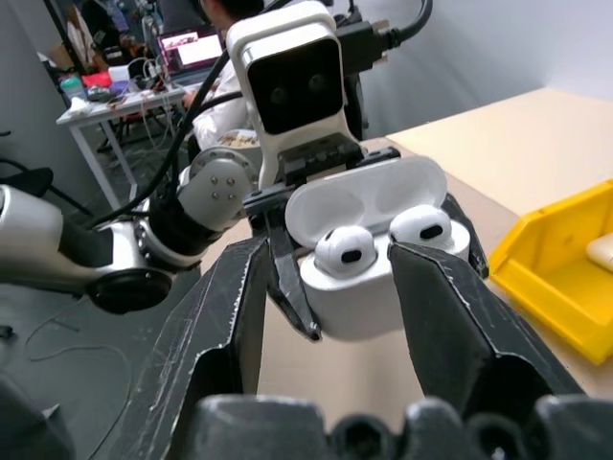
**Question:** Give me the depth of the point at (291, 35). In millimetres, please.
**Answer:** The z-distance from the camera to the point at (291, 35) is 146 mm.

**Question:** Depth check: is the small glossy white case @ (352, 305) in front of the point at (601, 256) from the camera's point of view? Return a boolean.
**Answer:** true

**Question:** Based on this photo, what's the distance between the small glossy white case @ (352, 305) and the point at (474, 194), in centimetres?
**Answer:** In the real scene, the small glossy white case @ (352, 305) and the point at (474, 194) are separated by 45.0 cm, point to point.

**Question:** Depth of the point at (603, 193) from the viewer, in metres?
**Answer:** Measured from the camera, the point at (603, 193) is 0.344 m away.

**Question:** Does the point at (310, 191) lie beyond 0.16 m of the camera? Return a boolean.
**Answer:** false

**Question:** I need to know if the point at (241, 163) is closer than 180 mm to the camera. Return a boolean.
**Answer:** false

